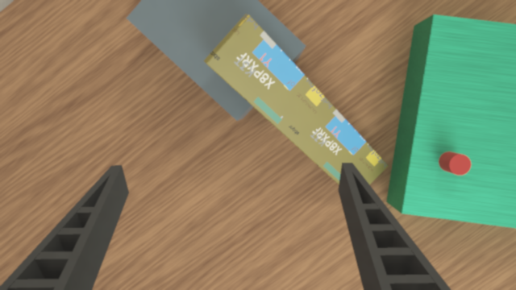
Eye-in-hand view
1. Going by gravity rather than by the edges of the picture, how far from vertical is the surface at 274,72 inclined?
62°
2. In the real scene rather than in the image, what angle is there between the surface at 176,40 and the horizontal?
0°
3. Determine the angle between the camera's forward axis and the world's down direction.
5°
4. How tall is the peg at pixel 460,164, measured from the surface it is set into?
1.8 cm
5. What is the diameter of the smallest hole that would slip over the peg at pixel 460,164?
1.6 cm
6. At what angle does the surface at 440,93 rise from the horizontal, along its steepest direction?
0°
